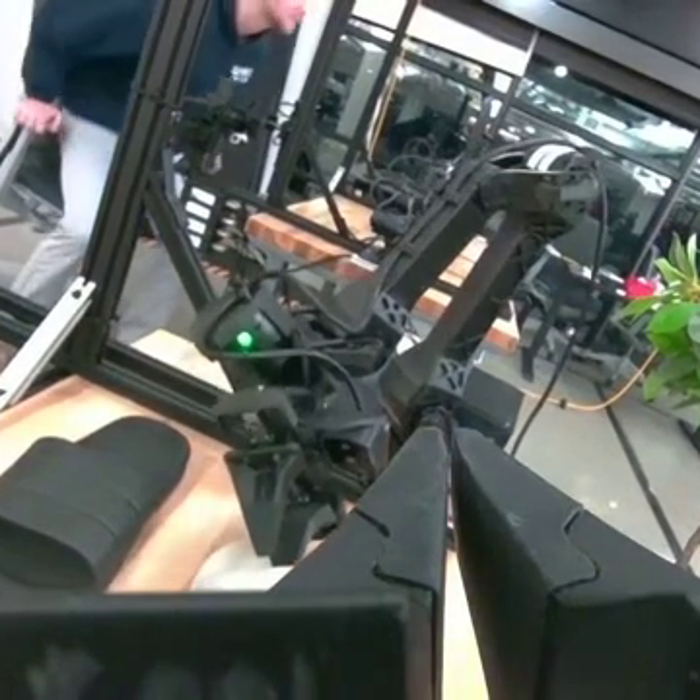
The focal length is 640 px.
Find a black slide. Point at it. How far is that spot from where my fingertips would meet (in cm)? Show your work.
Where the fingertips would meet: at (463, 454), depth ≈ 10.9 cm
Black slide: at (39, 541), depth ≈ 40.8 cm
Ahead = object depth − fingertip depth = 40.8 − 10.9 = 29.9 cm
Right of the fingertips ≈ -24.5 cm
Down from the fingertips ≈ 10.8 cm
Total distance = √(ahead² + right² + down²) = √(29.9² + (-24.5)² + 10.8²) = 40.1 cm
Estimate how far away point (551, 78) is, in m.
4.181
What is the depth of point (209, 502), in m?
0.583
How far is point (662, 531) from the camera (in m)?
3.098
